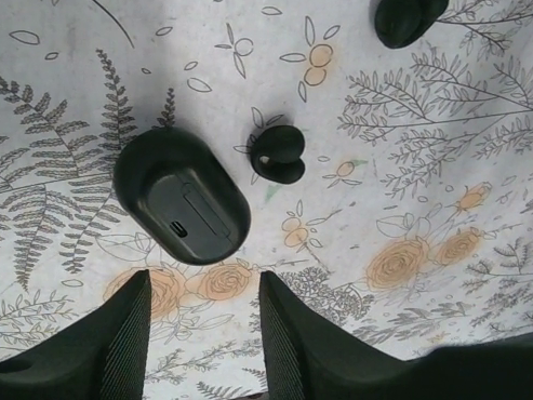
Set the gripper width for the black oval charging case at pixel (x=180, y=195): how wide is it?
The black oval charging case at pixel (x=180, y=195) is approximately 1.5 inches in width.
